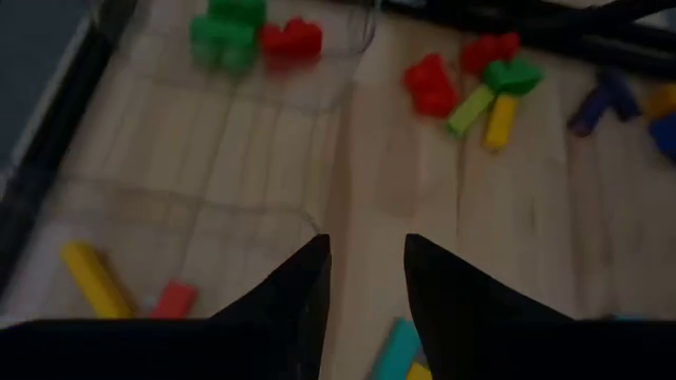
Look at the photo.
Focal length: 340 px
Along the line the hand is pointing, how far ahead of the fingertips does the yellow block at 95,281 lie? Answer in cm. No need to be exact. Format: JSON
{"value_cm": 13}
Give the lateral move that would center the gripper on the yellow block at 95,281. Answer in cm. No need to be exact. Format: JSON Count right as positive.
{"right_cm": -20}
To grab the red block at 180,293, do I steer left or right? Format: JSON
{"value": "left"}
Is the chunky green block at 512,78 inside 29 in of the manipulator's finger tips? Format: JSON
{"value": true}
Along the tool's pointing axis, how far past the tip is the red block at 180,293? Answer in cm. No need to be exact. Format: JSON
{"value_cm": 14}
